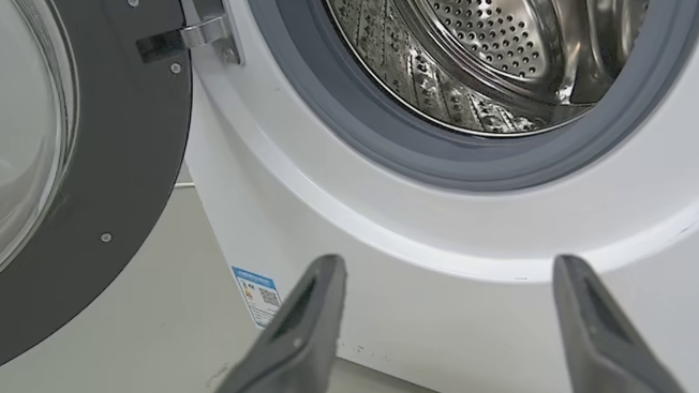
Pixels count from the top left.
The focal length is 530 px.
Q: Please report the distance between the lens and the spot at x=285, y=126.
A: 52.1 centimetres
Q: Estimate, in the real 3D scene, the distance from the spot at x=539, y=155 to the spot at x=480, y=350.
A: 23.0 centimetres
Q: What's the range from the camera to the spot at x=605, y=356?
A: 7.8 centimetres
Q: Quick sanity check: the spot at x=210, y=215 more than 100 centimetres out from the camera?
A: No
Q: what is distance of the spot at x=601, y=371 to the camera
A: 7.7 centimetres
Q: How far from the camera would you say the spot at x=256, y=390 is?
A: 8.1 centimetres
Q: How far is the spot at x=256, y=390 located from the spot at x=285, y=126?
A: 45.2 centimetres
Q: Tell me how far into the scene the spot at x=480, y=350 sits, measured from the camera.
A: 51.4 centimetres
